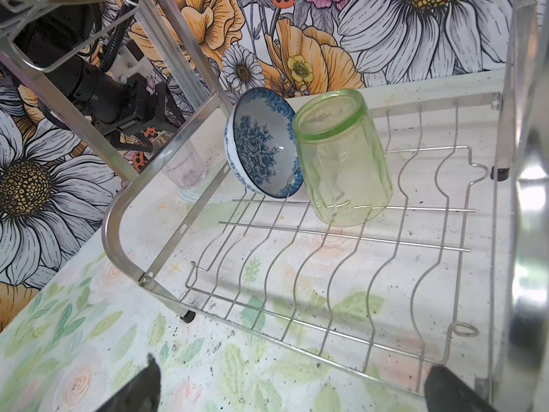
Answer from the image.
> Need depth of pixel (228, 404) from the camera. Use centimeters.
It's roughly 25.3 centimeters from the lens.
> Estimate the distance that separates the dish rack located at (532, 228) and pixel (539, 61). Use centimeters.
It comes to 5.3 centimeters.
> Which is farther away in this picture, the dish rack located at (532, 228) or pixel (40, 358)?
Pixel (40, 358) is the farther one.
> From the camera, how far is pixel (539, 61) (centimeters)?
Roughly 8.2 centimeters from the viewpoint.
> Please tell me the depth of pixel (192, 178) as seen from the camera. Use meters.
The camera is 0.554 meters from pixel (192, 178).
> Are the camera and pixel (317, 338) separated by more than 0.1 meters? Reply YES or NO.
YES
